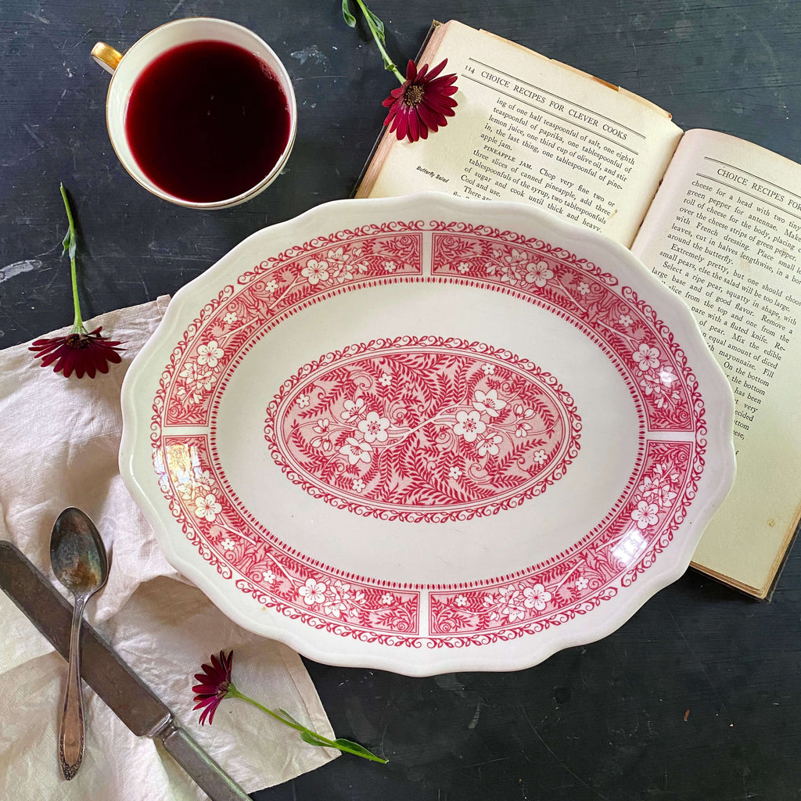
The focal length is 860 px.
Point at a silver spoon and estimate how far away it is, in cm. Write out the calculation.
Pixel: (81, 583)
Opposite edges: (70, 777), (77, 508)
Span in the image = sqrt((77 - 70)**2 + (777 - 508)**2) = 269 px
Real span ~ 14.3 cm
Distance from the camera = focal length * real span / span in the image = 860 * 14.3 / 269 = 45.7 cm
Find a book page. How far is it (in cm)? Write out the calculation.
Pixel: (531, 138)
Opposite edges: (387, 134), (668, 160)
Span in the image = sqrt((668 - 387)**2 + (160 - 134)**2) = 282 px
Real span ~ 15.0 cm
Distance from the camera = focal length * real span / span in the image = 860 * 15.0 / 282 = 45.7 cm
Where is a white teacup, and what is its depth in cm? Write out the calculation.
Pixel: (156, 48)
Opposite edges: (91, 54), (295, 134)
Span in the image = sqrt((295 - 91)**2 + (134 - 54)**2) = 219 px
Real span ~ 10.8 cm
Distance from the camera = focal length * real span / span in the image = 860 * 10.8 / 219 = 42.4 cm
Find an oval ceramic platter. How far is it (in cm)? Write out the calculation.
Pixel: (428, 434)
Opposite edges: (125, 429), (730, 439)
Span in the image = sqrt((730 - 125)**2 + (439 - 429)**2) = 605 px
Real span ~ 31.4 cm
Distance from the camera = focal length * real span / span in the image = 860 * 31.4 / 605 = 44.6 cm
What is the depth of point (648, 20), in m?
0.47
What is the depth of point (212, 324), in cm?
43.2
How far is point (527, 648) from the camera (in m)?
0.43
